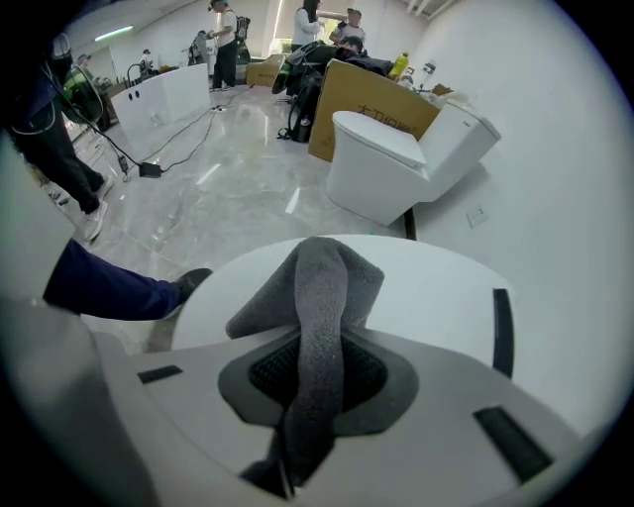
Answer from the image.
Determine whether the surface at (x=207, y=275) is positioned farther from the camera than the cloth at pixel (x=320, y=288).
yes
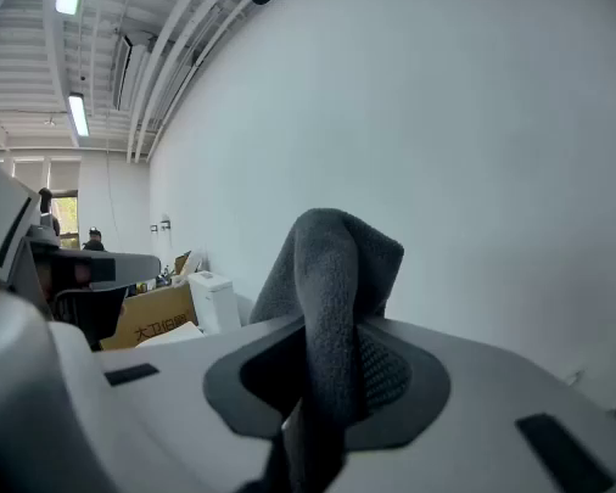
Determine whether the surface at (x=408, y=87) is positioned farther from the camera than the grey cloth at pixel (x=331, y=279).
yes
